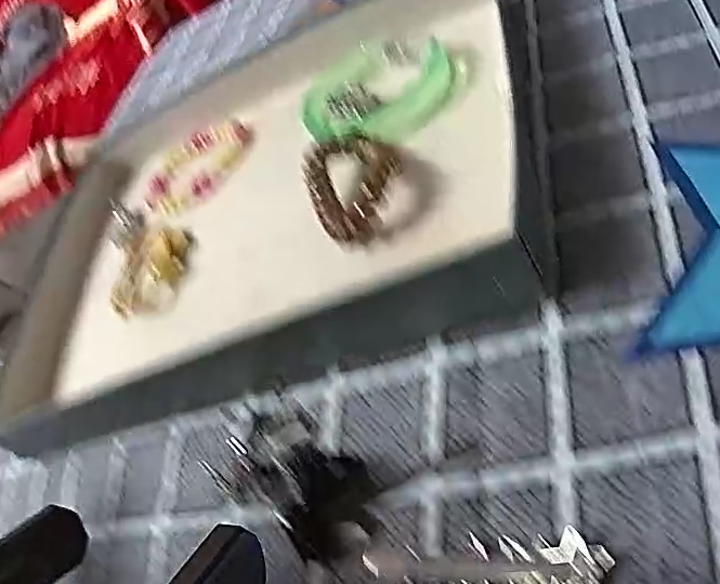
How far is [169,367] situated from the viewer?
0.23 metres

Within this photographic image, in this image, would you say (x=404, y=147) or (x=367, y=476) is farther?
(x=404, y=147)

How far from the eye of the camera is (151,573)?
229mm

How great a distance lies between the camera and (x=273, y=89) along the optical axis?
38.0 centimetres

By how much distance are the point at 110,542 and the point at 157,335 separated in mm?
97

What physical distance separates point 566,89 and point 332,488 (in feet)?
0.59

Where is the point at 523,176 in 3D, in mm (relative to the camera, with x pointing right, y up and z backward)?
(50, 36, -202)

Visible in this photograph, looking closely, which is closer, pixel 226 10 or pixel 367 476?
pixel 367 476

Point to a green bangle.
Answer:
[387, 85]

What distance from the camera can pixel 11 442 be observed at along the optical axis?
304mm

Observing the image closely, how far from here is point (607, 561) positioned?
0.14 meters

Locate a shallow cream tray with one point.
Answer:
(495,102)

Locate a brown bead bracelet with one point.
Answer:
(360, 194)

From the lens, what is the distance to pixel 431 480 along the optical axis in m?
0.19

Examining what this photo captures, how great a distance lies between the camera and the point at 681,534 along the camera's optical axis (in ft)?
0.46

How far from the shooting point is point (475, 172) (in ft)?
0.82

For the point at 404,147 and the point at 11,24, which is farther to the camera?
the point at 11,24

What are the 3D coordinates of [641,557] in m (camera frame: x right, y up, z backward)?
(0.066, -0.065, -0.141)

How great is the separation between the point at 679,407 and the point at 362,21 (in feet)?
0.89

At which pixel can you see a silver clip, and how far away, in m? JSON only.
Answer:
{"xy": [527, 567], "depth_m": 0.156}

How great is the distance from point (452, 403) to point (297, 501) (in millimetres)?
56
